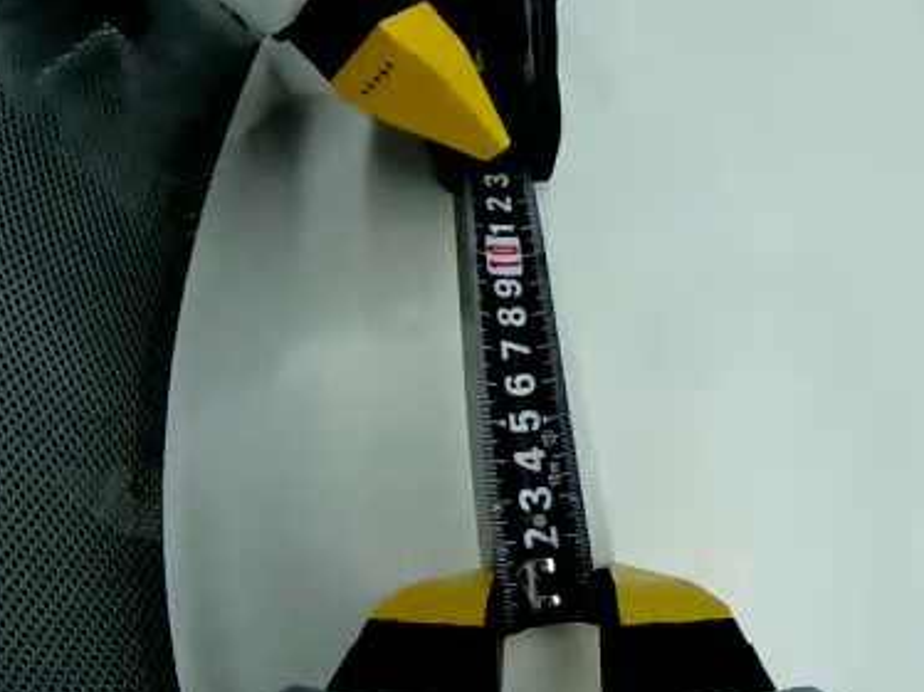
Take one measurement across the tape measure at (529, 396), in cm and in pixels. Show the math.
Actual size: about 2.3 cm
Edge pixels: (471, 402), (565, 393)
Apparent size = sqrt((565 - 471)^2 + (402 - 393)^2) = 94 px
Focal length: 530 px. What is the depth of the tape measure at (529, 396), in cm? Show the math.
Depth = focal length * actual size / apparent size = 530 * 2.3 / 94 = 13.0 cm
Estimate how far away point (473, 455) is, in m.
0.14
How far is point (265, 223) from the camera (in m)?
0.17
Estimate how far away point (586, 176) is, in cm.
17.5
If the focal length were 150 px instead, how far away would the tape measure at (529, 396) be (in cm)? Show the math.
Depth = focal length * actual size / apparent size = 150 * 2.3 / 94 = 3.7 cm
